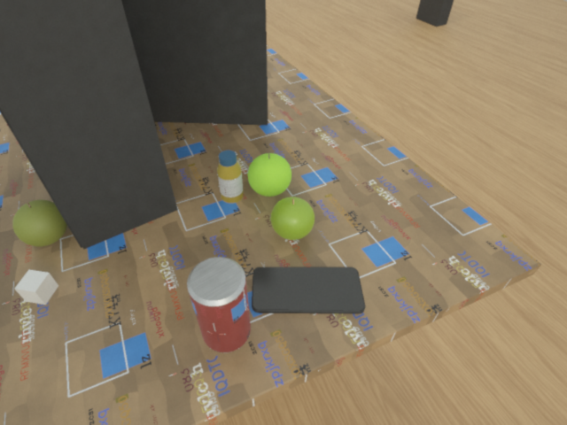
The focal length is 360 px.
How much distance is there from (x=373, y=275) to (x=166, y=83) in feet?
1.951

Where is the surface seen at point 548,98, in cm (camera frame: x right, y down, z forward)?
(148.9, -64.3, 219.9)

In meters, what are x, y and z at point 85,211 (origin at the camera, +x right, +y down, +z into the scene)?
(-0.308, -0.002, 0.541)

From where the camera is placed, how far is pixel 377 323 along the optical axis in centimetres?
50.2

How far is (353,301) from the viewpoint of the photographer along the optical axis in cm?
51.6

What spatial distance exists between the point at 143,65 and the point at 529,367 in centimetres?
129.4

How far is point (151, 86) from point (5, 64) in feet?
1.427

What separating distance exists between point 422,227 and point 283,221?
0.785 feet

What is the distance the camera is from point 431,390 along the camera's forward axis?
1.042 meters

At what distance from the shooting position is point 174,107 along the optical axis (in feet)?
2.722

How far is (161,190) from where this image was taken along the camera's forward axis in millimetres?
603

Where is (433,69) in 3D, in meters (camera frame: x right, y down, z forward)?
(0.976, -0.938, 2.484)

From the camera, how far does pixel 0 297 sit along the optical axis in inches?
20.17

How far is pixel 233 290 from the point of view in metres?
0.391

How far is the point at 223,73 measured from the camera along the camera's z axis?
0.766 metres

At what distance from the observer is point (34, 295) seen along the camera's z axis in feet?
1.608

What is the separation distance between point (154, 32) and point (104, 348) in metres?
0.598

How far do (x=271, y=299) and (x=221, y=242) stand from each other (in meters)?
0.141
